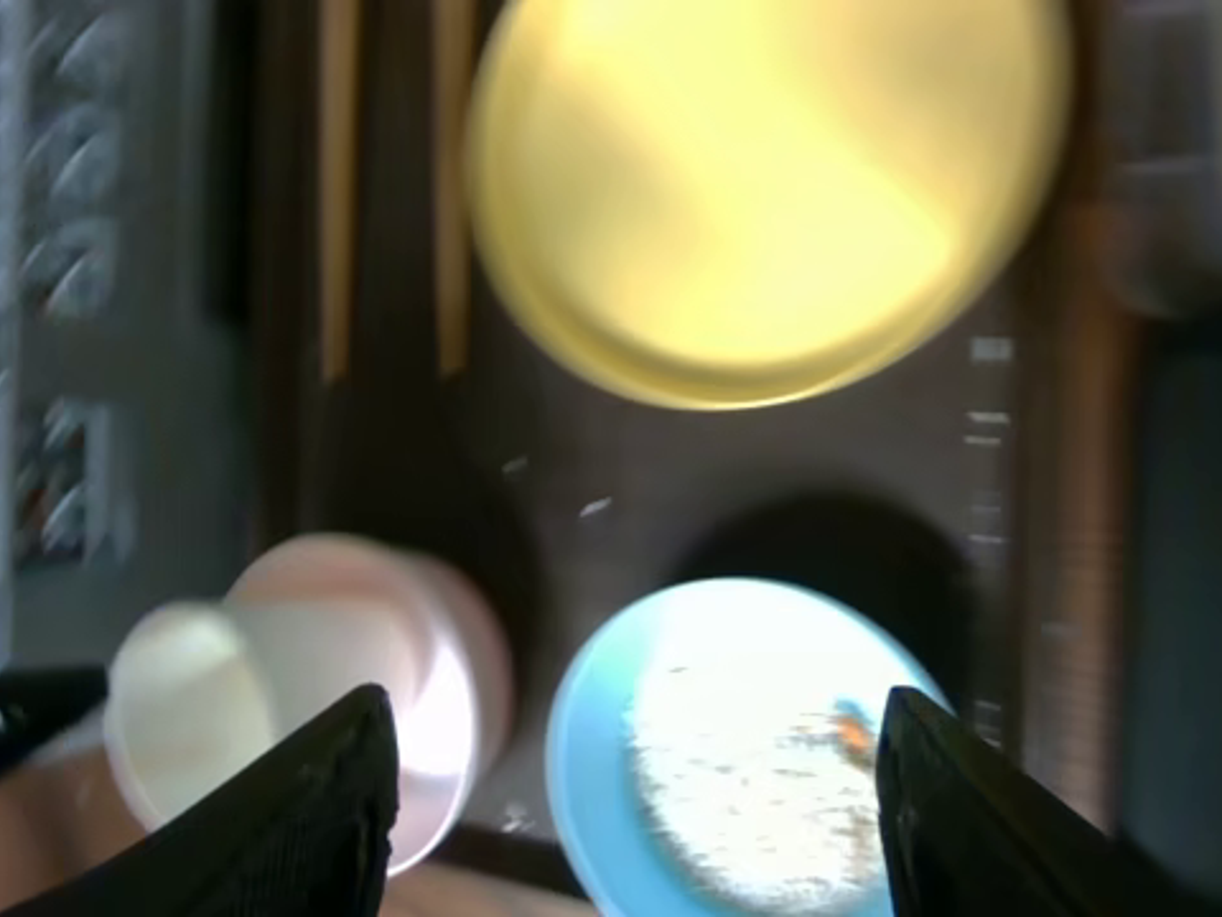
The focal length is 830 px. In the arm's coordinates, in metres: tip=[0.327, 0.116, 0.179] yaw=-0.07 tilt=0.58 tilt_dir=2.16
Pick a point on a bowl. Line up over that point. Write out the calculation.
Bowl: at (726, 622)
Where the gripper would land: (819, 594)
Gap right in the picture ≈ -0.038 m
Gap up in the picture ≈ -0.018 m
Picture right, in the arm's axes = (cos(yaw), sin(yaw)) = (cos(-0.07), sin(-0.07)) = (0.998, -0.070)
Picture up, in the arm's axes = (-sin(yaw), cos(yaw)) = (0.070, 0.998)
Move = gap right * picture right + gap up * picture up = -0.038 * (0.998, -0.070) + (-0.018) * (0.070, 0.998) = (-0.039, -0.015) m
Goal = tip + move = (0.327, 0.116) + (-0.039, -0.015) = (0.288, 0.101) m
Length of the move = sqrt((-0.039)^2 + (-0.015)^2) = 0.042 m
Lined up before the move (within 0.02 m)? 0.042 >= 0.02, so no
